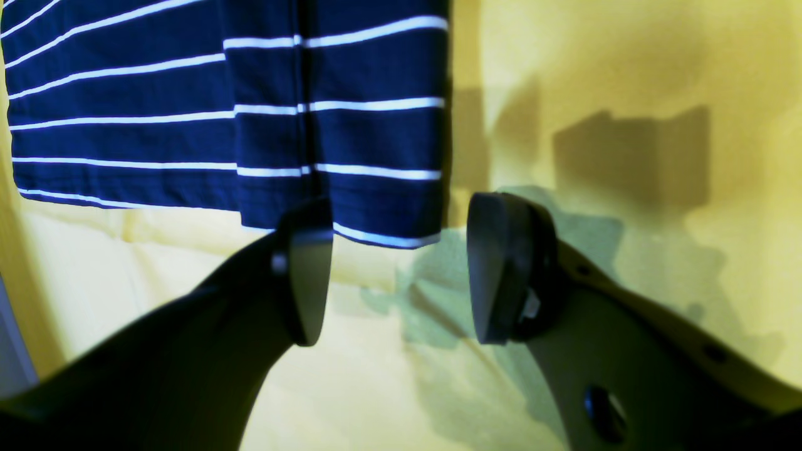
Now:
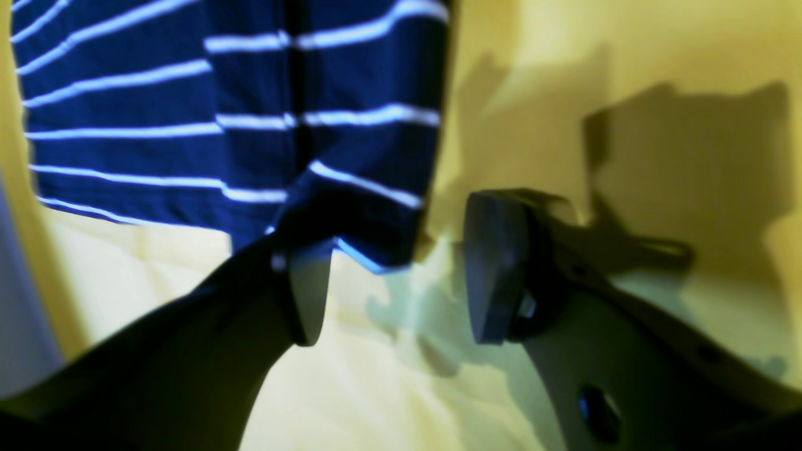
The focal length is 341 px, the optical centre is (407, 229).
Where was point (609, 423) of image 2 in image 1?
on the gripper
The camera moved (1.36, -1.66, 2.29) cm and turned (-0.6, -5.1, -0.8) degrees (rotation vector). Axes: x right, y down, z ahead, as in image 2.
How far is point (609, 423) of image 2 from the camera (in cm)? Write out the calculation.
Same point in image 1: it moves with the camera, so can't triangulate
Depth ~ 6.8 cm
